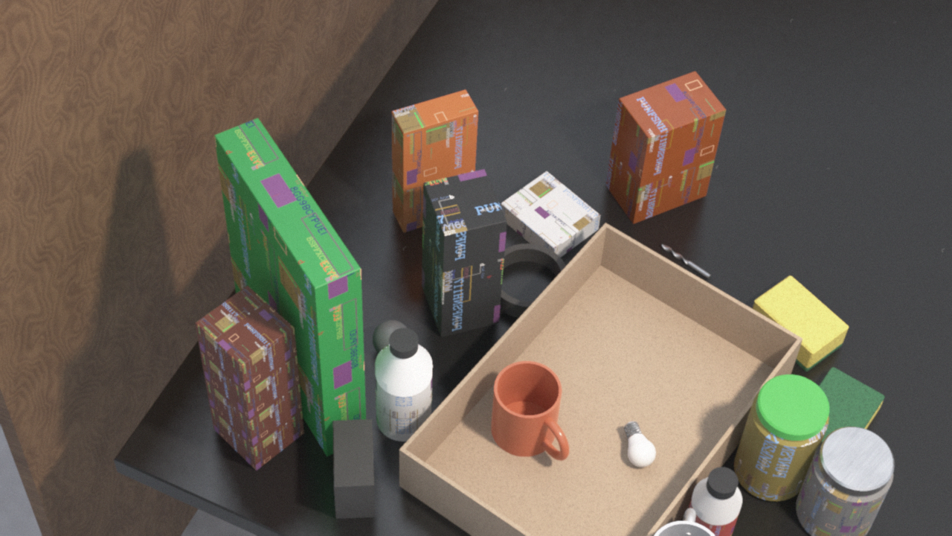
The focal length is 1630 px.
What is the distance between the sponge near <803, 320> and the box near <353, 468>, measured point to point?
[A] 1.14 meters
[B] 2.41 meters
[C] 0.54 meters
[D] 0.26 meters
C

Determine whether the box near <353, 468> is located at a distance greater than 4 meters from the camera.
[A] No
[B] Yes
A

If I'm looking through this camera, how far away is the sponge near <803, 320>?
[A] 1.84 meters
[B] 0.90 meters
A

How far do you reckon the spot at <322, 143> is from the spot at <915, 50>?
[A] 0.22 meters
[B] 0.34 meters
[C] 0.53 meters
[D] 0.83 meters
D

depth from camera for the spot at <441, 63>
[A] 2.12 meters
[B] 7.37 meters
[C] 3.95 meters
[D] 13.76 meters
A

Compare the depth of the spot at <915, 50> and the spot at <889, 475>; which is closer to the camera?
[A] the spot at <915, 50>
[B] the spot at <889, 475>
B

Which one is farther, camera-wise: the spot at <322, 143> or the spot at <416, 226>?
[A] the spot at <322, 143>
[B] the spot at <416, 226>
A

